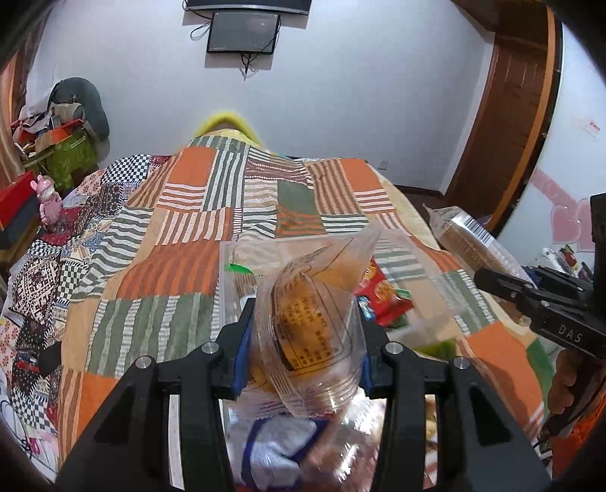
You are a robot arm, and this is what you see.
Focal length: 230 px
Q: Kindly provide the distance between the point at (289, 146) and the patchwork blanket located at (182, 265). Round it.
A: 141 centimeters
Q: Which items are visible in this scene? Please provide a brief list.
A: Bed, patchwork cover, plastic container, food packets, door, wall-mounted screen, robotic gripper
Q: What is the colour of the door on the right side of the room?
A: The door is brown.
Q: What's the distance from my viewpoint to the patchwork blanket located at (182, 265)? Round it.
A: 32 centimeters
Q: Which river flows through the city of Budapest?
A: The Danube
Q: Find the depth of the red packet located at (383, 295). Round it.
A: 25 centimeters
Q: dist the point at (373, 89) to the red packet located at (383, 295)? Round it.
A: 165 centimeters
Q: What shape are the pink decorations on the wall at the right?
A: Heart-shaped
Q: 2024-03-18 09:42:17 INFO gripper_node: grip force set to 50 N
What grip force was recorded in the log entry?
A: 50 N
